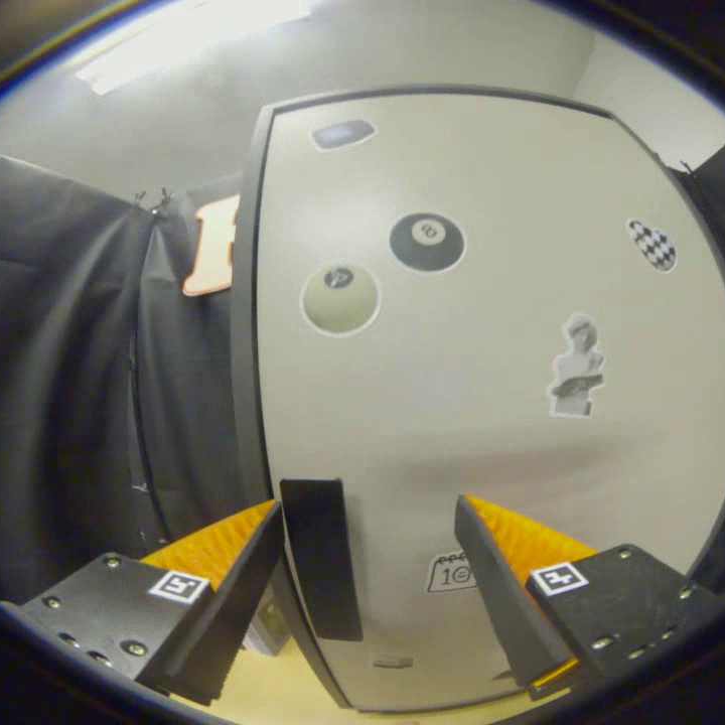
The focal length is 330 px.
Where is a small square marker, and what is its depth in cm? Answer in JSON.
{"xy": [560, 578], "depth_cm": 6.5}
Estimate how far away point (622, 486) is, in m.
0.147
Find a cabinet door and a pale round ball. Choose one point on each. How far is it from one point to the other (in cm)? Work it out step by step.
Cabinet door: at (484, 423), depth ≈ 15.0 cm
Pale round ball: at (339, 298), depth ≈ 15.2 cm
Gap across the image ≈ 9.7 cm
Depth gap = 15.2 − 15.0 = 0.2 cm
Distance = √(gap across the image² + depth gap²) = √(9.7² + 0.2²) = 9.7 cm
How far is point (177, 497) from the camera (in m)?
0.494
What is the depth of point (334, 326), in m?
0.152
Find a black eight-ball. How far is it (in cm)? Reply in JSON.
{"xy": [427, 242], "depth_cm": 15.1}
